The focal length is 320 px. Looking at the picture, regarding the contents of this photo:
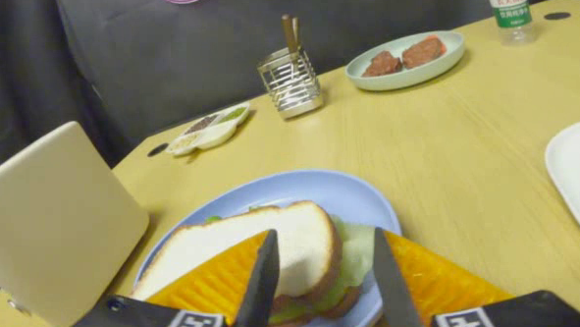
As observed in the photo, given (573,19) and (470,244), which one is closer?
(470,244)

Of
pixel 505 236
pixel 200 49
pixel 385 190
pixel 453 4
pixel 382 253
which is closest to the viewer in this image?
pixel 382 253

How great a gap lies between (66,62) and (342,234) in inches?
39.33

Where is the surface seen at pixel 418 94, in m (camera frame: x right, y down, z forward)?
(0.168, -0.100, 0.389)

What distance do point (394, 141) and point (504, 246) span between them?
0.611 feet

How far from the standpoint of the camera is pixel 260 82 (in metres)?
0.827

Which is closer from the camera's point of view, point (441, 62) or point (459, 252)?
point (459, 252)

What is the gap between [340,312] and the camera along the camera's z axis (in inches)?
6.23

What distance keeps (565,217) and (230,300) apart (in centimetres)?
18.9

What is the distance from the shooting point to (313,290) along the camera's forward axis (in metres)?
0.156

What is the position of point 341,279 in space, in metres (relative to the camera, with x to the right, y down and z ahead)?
(0.026, 0.075, 0.169)

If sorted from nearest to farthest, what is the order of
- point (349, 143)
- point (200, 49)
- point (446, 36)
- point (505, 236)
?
1. point (505, 236)
2. point (349, 143)
3. point (446, 36)
4. point (200, 49)

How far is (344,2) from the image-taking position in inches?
26.48

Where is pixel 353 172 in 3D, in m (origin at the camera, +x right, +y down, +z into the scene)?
(0.060, 0.011, 0.304)

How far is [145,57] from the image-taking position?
81.0 centimetres

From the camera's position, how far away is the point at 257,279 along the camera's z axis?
11.3 centimetres

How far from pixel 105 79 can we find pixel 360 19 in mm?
771

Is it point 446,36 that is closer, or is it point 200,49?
point 446,36

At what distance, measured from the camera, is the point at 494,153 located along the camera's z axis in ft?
0.742

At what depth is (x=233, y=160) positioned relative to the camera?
46.0 cm

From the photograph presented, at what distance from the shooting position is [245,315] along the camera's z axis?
0.298ft

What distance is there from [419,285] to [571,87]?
30.9 cm

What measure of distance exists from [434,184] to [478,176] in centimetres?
3.6
